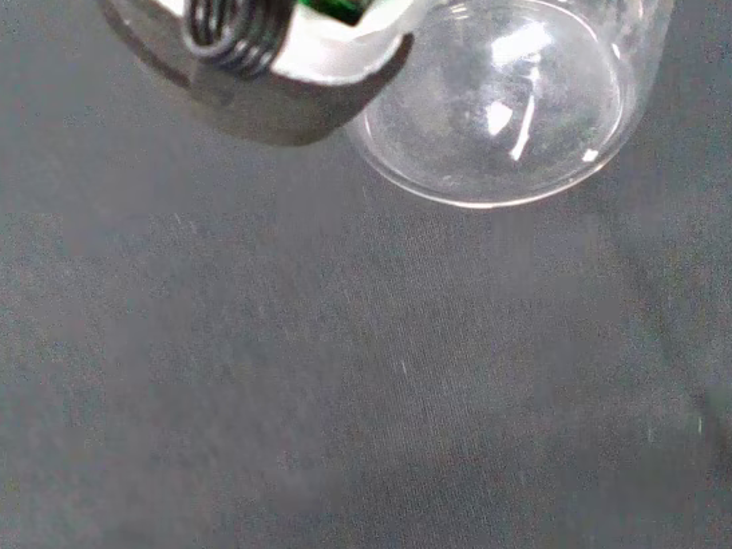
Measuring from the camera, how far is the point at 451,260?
0.225 metres

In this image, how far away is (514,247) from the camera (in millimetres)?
225

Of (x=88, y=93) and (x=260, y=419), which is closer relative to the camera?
(x=260, y=419)

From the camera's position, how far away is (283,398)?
8.19 inches

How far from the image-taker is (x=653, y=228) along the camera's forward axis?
0.222 metres

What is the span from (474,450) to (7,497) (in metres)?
0.115

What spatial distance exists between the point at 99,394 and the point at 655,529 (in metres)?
0.139

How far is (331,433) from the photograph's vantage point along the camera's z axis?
0.202 metres

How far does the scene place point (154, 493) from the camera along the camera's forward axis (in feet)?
0.650

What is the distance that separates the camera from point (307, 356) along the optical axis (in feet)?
0.702

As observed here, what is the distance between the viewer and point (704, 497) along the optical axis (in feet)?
0.601

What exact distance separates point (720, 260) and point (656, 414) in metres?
0.048

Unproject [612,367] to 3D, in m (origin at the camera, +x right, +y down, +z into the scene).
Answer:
(0.061, 0.023, 0.202)

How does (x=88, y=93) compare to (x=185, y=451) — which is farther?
(x=88, y=93)

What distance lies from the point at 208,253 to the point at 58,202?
5.5cm

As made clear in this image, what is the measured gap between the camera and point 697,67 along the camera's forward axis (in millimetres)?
252

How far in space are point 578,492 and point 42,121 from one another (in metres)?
0.208

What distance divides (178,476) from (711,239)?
0.150m

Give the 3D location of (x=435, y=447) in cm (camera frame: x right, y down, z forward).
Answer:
(1.7, 4.2, 19.6)

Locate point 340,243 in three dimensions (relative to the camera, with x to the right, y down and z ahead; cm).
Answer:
(-0.7, -0.9, 23.3)
